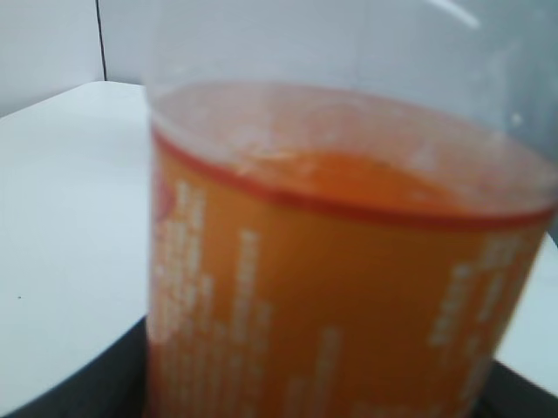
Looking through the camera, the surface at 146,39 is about 26 in away.
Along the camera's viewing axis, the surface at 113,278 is 12 in out.
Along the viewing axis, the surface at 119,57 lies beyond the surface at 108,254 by 14 in.
